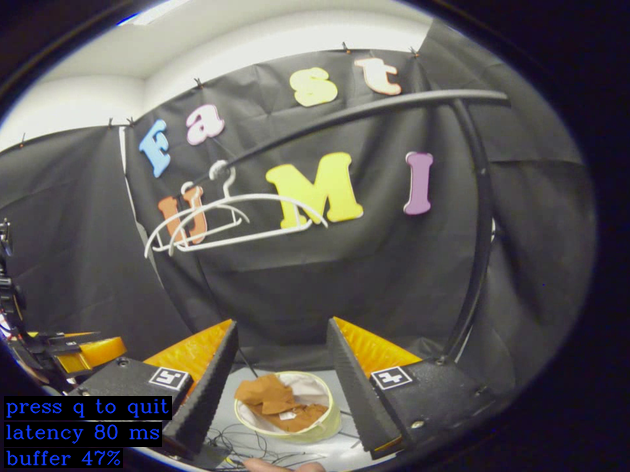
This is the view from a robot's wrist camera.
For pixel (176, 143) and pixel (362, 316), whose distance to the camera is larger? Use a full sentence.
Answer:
Between pixel (176, 143) and pixel (362, 316), the object deeper in the scene is pixel (362, 316).
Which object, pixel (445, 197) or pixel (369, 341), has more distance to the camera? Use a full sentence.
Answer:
Depth comparison of pixel (445, 197) and pixel (369, 341): the farther is pixel (445, 197).
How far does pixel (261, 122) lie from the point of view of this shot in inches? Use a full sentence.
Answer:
The estimated depth of pixel (261, 122) from the camera is 20.1 inches.
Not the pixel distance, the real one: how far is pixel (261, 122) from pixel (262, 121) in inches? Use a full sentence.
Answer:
A string stretched from pixel (261, 122) to pixel (262, 121) would measure 0.2 inches.
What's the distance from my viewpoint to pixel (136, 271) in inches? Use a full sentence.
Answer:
Judging by eye, pixel (136, 271) is 22.1 inches from the camera.
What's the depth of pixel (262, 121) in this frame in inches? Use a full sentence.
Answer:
The z-distance from the camera to pixel (262, 121) is 20.1 inches.
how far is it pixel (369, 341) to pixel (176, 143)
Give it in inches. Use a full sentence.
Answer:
The vector from pixel (369, 341) to pixel (176, 143) has a length of 30.8 inches.
